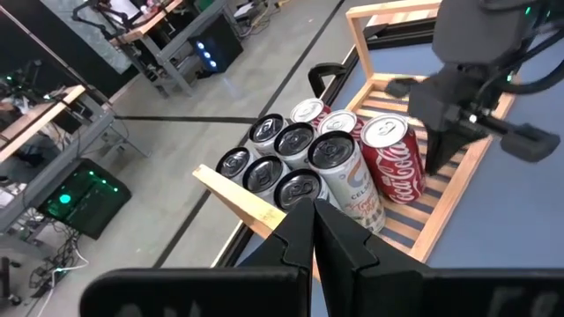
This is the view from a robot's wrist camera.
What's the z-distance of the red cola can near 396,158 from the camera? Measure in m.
Roughly 0.329 m.
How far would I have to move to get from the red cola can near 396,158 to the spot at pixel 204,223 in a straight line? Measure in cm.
I get 156.1 cm.
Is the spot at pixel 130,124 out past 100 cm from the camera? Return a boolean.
True
